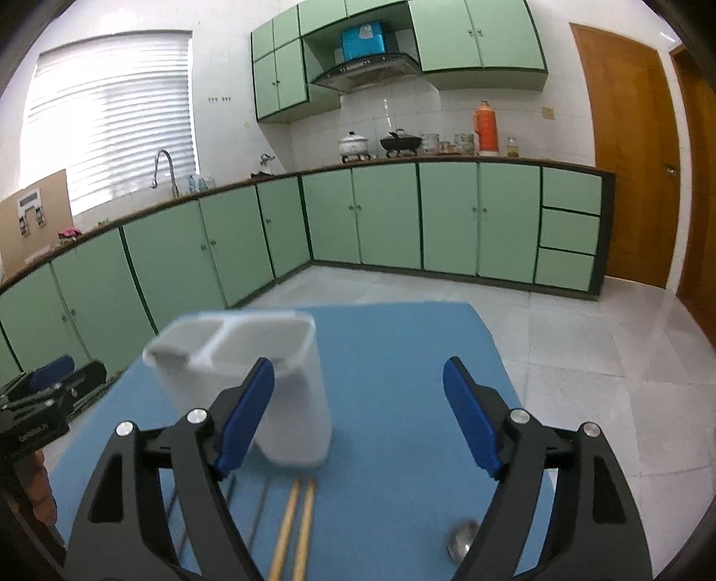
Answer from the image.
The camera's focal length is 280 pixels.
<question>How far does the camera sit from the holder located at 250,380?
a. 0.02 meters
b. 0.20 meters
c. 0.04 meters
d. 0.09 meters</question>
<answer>d</answer>
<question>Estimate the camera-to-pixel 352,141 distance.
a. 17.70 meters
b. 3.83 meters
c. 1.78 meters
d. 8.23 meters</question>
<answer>c</answer>
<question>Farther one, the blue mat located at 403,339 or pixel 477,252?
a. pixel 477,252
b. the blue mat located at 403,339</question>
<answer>a</answer>
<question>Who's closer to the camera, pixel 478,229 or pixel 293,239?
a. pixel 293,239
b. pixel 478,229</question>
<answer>b</answer>
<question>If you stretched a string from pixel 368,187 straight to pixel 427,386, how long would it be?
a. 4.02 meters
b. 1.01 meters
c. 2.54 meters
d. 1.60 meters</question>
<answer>d</answer>
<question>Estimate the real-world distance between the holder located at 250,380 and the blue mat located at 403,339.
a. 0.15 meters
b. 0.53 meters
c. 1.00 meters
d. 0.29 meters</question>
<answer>d</answer>
